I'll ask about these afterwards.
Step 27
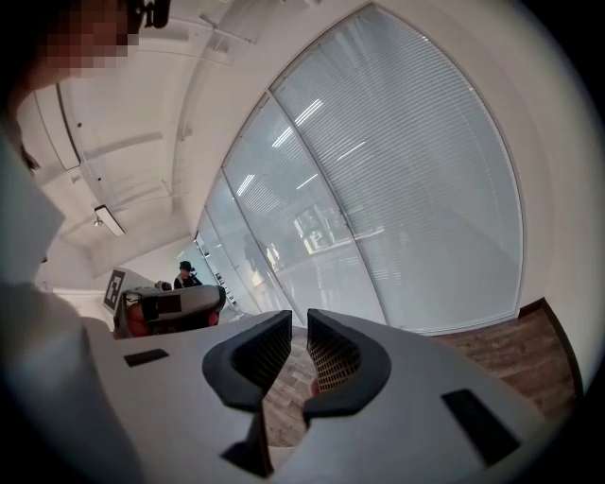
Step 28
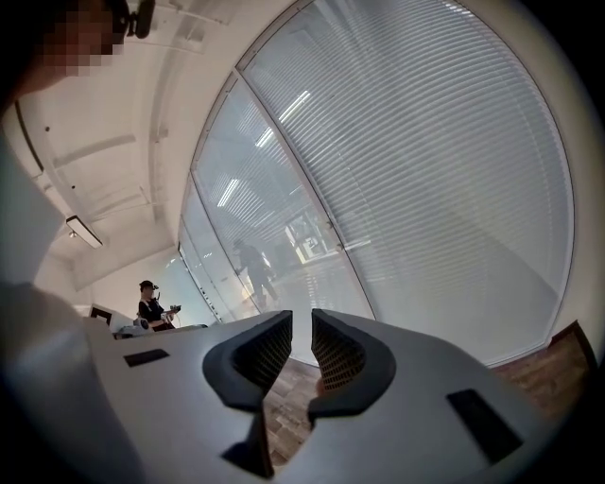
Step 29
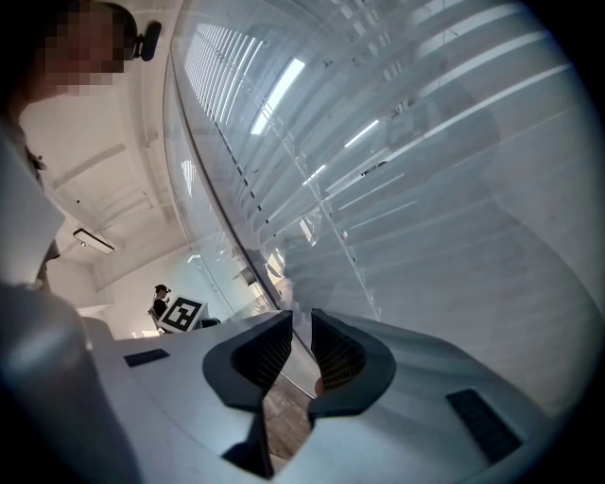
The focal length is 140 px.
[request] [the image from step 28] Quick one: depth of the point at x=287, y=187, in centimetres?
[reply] About 68 centimeters.
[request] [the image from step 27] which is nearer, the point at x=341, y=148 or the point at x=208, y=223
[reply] The point at x=341, y=148.
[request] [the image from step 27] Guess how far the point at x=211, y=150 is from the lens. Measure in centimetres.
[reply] About 161 centimeters.
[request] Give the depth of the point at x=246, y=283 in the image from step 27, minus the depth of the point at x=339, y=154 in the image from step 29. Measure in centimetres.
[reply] 231 centimeters.
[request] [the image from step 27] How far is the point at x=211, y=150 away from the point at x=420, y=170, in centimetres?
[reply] About 232 centimeters.
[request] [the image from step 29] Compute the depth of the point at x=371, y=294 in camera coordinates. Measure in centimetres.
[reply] About 13 centimeters.
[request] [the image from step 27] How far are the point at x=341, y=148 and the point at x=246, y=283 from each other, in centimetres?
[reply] About 242 centimeters.
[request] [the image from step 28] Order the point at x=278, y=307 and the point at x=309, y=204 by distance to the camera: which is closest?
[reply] The point at x=309, y=204.
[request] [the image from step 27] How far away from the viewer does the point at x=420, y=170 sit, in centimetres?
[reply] About 60 centimeters.
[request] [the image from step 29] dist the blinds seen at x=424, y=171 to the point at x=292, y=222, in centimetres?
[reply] About 13 centimeters.
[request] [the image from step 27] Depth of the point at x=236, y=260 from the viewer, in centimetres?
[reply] About 228 centimeters.
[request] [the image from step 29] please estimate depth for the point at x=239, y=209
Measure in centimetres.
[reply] About 23 centimeters.
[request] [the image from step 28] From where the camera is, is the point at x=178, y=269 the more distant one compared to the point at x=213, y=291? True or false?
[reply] True.
